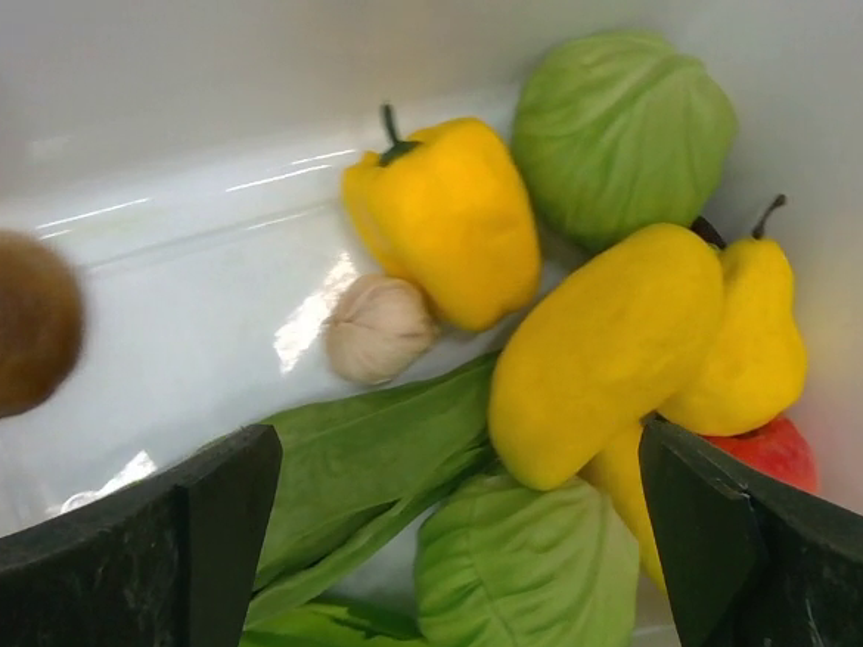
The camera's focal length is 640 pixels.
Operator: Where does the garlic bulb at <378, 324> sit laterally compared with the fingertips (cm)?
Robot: Estimate: 3.9 cm left.
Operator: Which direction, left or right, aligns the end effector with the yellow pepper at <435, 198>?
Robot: I'd say left.
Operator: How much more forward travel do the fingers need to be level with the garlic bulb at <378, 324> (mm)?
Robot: About 100 mm, forward only.
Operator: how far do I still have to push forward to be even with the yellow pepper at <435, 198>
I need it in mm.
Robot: I'd say 124 mm.
